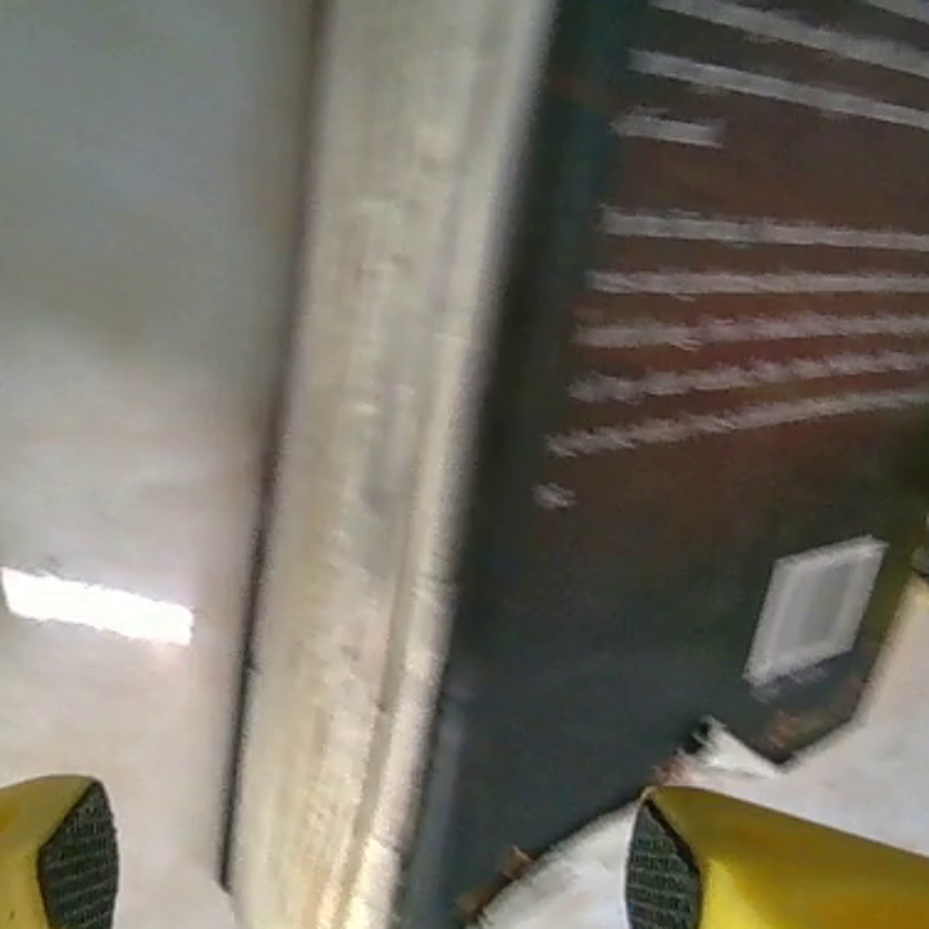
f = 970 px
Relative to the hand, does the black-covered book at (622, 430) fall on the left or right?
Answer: Right
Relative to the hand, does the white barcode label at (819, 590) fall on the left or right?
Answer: Right
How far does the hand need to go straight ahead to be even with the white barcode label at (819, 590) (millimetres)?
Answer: 71 mm
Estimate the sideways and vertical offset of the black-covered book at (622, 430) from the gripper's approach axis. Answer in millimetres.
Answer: Right by 30 mm / up by 25 mm
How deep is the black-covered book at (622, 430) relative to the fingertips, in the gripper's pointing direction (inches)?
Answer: 1.5 in
